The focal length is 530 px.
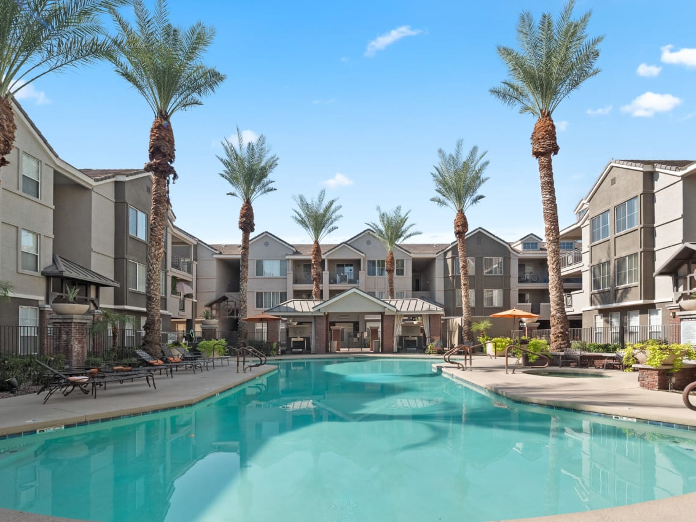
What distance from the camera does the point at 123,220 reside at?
27.1 metres

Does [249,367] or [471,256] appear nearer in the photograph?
[249,367]

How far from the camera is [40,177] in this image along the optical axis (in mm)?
21566

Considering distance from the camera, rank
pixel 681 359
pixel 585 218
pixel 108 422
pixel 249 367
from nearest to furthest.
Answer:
pixel 108 422
pixel 681 359
pixel 249 367
pixel 585 218

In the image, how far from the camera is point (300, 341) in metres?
38.5

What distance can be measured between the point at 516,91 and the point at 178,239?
2835 cm

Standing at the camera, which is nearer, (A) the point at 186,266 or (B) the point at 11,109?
(B) the point at 11,109

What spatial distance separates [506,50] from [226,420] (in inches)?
795

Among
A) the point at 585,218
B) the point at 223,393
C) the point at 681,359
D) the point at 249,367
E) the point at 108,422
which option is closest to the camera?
the point at 108,422

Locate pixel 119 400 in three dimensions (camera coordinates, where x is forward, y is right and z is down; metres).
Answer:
(13.04, -5.47, 3.34)

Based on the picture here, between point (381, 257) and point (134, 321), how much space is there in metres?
28.6

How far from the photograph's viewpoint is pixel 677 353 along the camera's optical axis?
1319cm

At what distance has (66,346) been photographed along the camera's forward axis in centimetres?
1632

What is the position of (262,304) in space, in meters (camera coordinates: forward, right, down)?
(48.43, -7.65, 3.90)

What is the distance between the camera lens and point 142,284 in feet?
95.5

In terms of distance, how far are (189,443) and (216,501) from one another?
3.30 m

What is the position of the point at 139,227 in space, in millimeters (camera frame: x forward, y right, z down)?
(28844, -11067, -1774)

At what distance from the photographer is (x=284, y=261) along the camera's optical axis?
48291 millimetres

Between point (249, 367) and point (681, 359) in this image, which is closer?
point (681, 359)

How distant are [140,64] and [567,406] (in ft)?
61.8

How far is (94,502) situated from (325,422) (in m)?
5.77

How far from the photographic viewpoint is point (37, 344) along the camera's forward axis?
68.5 feet

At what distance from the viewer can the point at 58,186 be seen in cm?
2508
